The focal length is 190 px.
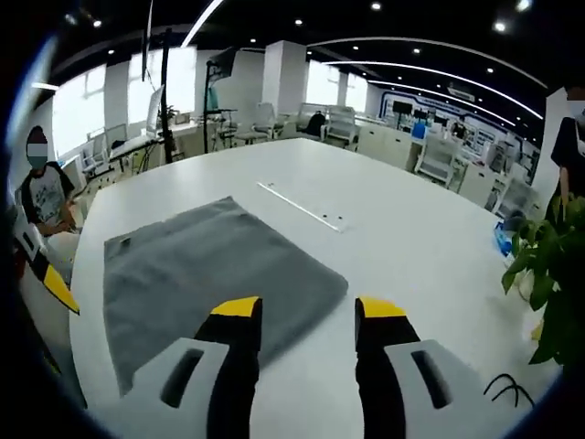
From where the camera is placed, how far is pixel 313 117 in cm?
261.6

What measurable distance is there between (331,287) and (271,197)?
0.289 metres

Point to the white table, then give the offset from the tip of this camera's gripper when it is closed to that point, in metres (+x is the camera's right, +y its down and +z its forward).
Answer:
[401, 247], offset (0.186, 0.013, 0.216)

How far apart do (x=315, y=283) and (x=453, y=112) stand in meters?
7.787

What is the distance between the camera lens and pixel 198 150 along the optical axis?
2168mm

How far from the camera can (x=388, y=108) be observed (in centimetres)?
607.0

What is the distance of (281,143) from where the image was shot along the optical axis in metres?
1.019

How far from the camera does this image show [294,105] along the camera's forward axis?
4227 mm

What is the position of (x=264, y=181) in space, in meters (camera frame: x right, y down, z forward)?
(-0.112, -0.093, 0.559)

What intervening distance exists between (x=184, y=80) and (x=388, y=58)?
5284 millimetres

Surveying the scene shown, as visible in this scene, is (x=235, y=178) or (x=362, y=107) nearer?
(x=235, y=178)

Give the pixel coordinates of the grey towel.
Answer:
[206, 270]

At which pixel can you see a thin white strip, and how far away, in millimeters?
[300,208], 442 millimeters

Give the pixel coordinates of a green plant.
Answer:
(548, 273)

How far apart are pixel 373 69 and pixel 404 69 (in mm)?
1216

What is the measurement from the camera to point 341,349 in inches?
7.08

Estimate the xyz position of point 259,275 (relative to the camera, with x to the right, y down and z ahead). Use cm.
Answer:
(-6.3, 9.2, 26.6)

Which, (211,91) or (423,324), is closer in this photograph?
(423,324)

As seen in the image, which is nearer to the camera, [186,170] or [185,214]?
[185,214]

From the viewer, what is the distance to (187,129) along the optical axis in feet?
5.886

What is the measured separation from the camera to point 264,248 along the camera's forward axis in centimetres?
31.6
